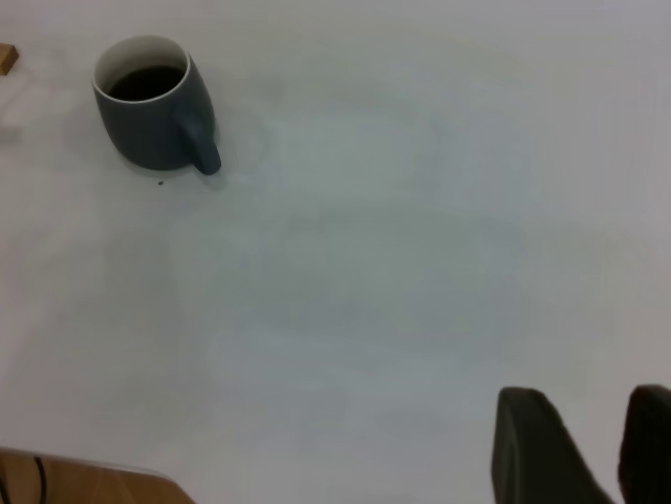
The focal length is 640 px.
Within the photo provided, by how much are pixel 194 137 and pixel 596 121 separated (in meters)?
0.38

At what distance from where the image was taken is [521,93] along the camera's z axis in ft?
2.10

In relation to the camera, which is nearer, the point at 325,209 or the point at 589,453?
the point at 589,453

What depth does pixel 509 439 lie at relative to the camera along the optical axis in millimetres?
108

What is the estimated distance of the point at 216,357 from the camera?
0.50 meters

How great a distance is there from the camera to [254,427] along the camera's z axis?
1.538 ft

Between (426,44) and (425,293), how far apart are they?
0.29 m

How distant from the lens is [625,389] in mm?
490

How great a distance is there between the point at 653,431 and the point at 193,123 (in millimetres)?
480

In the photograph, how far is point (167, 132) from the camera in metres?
0.55

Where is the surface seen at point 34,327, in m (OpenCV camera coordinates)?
(-0.232, 0.055, 0.505)

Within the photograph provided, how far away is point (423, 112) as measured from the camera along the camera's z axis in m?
0.62

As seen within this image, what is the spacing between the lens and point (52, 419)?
1.540 ft

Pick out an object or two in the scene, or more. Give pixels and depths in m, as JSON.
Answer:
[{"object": "grey cup", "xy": [157, 121], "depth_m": 0.535}]

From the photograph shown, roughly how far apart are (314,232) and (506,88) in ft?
0.84

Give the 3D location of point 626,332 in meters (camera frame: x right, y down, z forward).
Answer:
(0.237, 0.060, 0.513)

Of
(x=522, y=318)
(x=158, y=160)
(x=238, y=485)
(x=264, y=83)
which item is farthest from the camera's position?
(x=264, y=83)

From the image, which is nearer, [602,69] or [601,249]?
[601,249]
